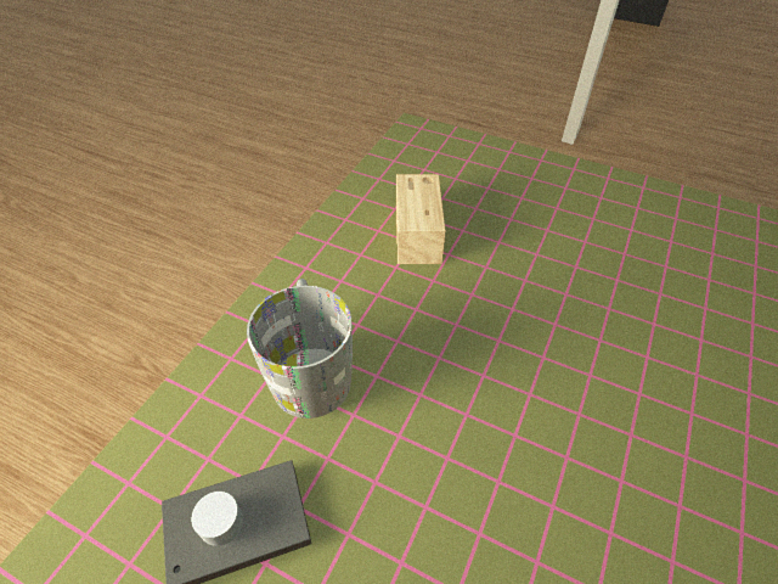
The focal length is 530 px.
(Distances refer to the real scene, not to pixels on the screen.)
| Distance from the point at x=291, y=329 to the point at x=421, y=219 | 20.4 centimeters |
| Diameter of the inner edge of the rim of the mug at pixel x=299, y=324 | 8.8 centimeters |
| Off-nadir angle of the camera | 41° |
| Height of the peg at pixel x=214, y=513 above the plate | 2.3 centimeters |
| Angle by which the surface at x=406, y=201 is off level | 0° |
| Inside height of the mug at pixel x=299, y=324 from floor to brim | 9.3 centimeters |
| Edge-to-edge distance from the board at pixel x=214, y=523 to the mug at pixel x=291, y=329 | 4.7 centimeters |
